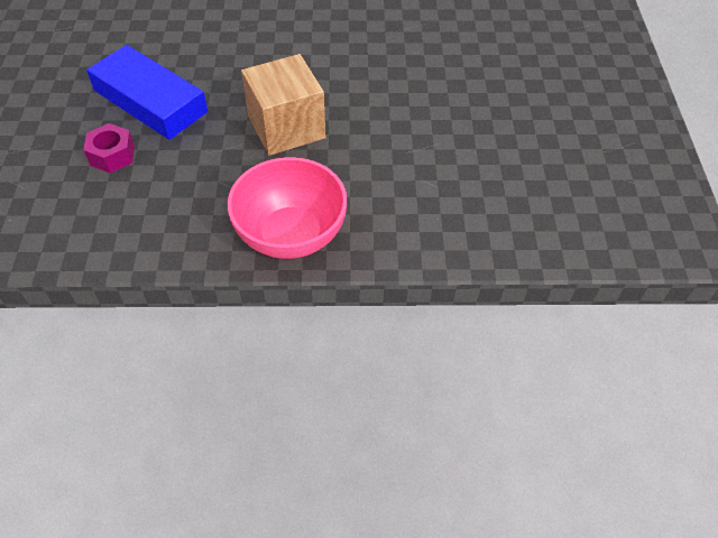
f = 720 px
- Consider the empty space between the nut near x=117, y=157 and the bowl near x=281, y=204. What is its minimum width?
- 104 mm
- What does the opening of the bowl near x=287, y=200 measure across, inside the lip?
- 75 mm
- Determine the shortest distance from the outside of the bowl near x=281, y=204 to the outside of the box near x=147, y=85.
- 98 mm
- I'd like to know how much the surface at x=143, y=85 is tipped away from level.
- 0 deg
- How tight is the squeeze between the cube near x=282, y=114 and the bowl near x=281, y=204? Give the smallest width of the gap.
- 40 mm
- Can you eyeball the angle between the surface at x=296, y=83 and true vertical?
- 90 deg
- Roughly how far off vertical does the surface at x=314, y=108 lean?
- 0 deg
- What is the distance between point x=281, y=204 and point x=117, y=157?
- 132 mm
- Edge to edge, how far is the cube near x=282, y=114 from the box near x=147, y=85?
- 34 mm
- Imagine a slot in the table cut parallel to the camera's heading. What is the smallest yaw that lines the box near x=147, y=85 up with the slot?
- 52 deg
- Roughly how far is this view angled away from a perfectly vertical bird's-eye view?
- 36 deg
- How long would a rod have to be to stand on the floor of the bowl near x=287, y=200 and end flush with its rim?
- 31 mm
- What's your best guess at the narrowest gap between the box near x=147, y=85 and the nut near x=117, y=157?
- 21 mm
